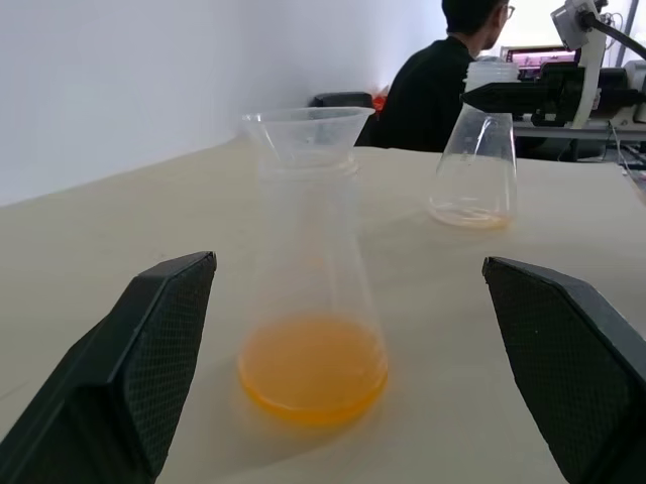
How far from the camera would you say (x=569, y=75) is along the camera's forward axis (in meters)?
0.296

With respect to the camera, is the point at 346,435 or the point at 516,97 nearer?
the point at 346,435

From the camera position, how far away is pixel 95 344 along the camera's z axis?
60 mm

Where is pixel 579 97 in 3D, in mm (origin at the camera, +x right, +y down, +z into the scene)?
(195, -111, 297)

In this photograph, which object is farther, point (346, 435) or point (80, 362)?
point (346, 435)

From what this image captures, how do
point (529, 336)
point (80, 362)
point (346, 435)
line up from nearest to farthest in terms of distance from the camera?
point (80, 362) → point (529, 336) → point (346, 435)

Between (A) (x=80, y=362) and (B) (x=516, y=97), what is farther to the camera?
(B) (x=516, y=97)

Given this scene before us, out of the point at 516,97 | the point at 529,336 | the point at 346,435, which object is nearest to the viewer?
the point at 529,336

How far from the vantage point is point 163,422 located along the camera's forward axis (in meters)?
0.069

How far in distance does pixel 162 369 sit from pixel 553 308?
0.072 meters

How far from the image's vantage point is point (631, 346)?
0.061 meters

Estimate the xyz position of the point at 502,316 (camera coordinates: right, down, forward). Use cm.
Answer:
(4.2, 1.7, 9.3)

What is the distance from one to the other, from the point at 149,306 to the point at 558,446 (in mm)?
77

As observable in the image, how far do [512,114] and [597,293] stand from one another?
12.84 inches

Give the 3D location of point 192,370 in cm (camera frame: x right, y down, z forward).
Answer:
(-2.7, 2.7, 8.3)

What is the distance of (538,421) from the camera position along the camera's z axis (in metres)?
0.077

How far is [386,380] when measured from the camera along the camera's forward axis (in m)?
0.229

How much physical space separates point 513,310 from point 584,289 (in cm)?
1.7

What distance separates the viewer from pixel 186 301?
80 millimetres

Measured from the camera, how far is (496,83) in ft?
1.041

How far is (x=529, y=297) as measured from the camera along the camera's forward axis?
8.2cm

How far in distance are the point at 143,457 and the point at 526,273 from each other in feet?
0.265
